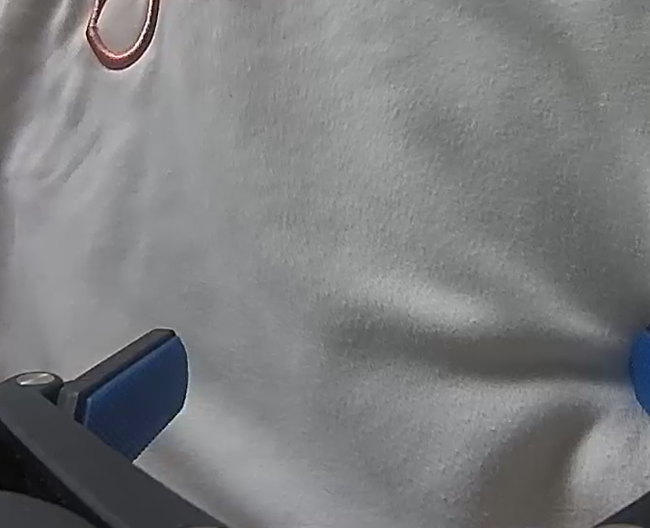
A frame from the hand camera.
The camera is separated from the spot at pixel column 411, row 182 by 0.157m.
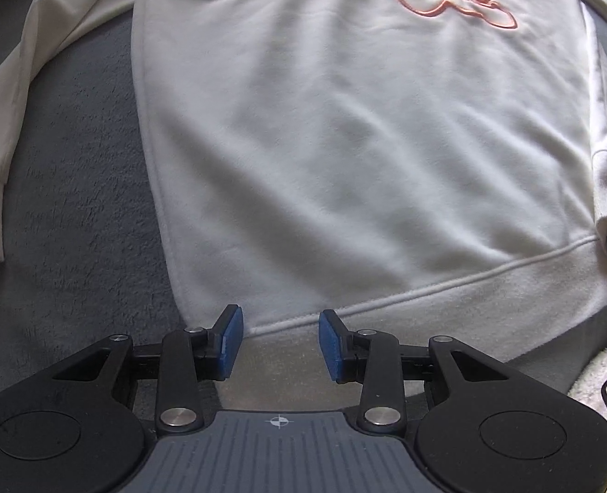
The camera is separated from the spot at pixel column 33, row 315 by 0.162m.
